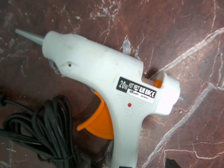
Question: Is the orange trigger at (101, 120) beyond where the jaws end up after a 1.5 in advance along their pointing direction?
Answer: No

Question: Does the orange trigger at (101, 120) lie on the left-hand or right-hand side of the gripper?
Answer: left

